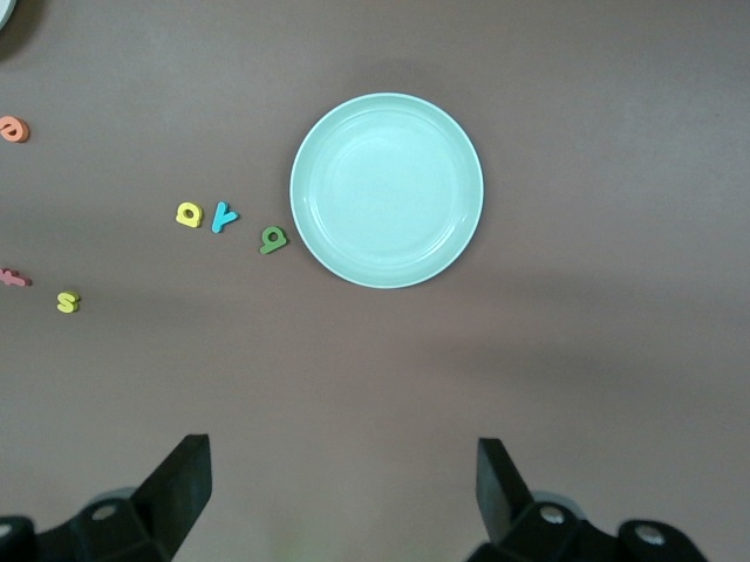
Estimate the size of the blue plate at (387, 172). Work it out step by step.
Physical size ≈ 19.8 cm
Opposite edges: (386, 93), (386, 287)
Size in the image = 287 − 93 = 194 px
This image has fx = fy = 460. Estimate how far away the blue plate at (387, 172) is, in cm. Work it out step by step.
Distance = focal length × physical size / size in the image = 460 × 19.8 / 194 = 46.9 cm
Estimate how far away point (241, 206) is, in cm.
49.9
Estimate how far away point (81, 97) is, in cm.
47.4
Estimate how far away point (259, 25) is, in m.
0.449
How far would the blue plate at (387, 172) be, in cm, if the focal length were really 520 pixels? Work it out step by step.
Distance = focal length × physical size / size in the image = 520 × 19.8 / 194 = 53.1 cm
